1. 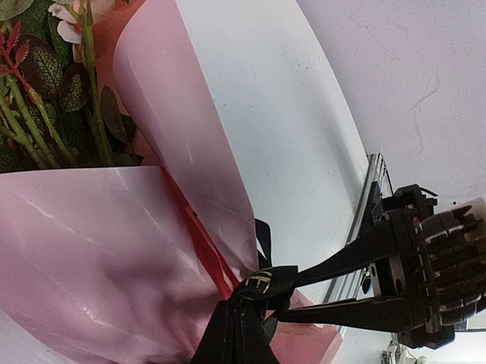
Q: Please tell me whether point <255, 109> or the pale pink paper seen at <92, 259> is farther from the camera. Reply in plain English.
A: Point <255, 109> is the more distant one.
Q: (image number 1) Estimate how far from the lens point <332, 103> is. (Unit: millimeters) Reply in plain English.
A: Depth: 462 mm.
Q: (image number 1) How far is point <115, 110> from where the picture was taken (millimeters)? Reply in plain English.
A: Depth: 147 mm.
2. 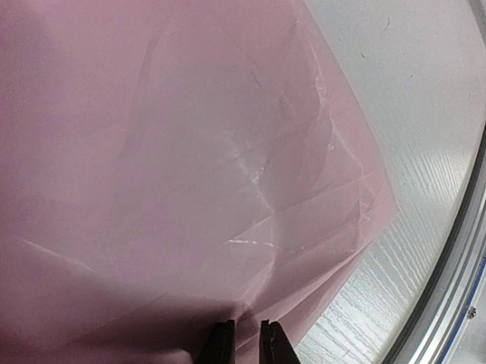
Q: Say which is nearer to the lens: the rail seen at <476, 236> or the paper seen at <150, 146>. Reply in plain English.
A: The closer one is the paper.
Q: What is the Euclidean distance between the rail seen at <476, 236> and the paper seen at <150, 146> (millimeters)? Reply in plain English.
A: Best guess: 245 mm.
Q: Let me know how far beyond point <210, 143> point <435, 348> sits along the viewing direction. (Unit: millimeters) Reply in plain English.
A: Just about 80 mm.
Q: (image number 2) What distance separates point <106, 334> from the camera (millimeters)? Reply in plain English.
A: It's roughly 76 mm from the lens.
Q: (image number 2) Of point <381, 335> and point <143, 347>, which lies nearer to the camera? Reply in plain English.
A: The nearer one is point <143, 347>.
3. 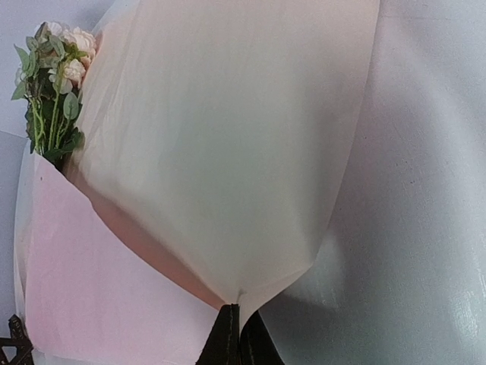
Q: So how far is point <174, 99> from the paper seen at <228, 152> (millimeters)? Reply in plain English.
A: About 68 mm apart.
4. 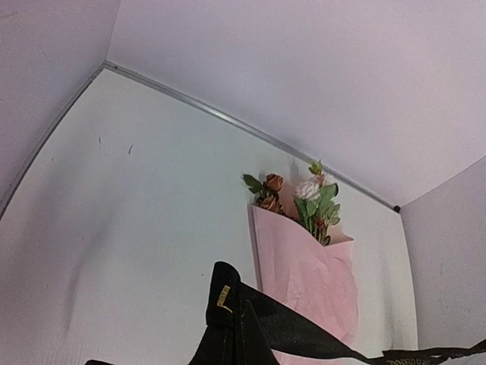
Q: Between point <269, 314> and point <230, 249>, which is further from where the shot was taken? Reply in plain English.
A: Point <230, 249> sits farther back.
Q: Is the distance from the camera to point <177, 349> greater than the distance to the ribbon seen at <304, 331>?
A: yes
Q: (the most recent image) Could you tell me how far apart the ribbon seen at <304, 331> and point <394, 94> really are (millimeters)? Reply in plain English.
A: That's roughly 605 mm.
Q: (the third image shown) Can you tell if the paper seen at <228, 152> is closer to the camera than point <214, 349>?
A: no
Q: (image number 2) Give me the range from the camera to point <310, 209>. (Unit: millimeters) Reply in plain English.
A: 109 mm from the camera.
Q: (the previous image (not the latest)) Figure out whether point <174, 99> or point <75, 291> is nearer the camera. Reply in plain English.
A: Going with point <174, 99>.
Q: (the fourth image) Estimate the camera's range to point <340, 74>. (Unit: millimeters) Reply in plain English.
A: Depth: 516 mm.
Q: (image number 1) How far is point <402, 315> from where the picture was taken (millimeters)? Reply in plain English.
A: That's 106 mm.
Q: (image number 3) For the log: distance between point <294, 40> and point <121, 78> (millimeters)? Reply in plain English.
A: 187 mm or so.
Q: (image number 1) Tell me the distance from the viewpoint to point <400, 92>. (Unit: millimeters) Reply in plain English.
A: 473 mm, roughly.
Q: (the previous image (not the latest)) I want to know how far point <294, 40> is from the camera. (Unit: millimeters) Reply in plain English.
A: I'd say 119 mm.
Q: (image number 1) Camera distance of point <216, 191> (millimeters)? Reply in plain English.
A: About 126 mm.
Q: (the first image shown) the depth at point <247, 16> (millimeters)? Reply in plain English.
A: The depth is 310 mm.
